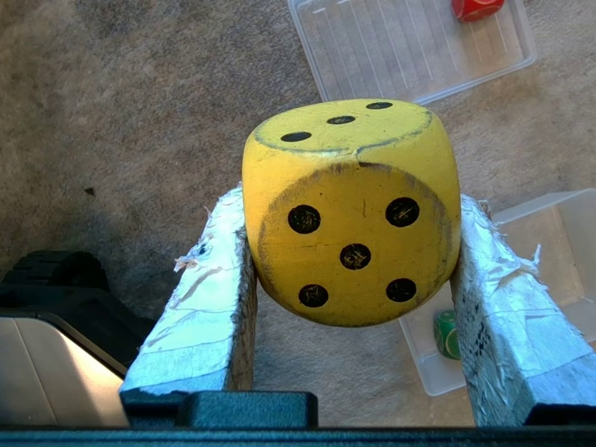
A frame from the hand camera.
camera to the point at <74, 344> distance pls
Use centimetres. 31.2
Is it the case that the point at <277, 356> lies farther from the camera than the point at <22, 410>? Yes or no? yes
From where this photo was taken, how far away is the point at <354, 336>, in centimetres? 55.2
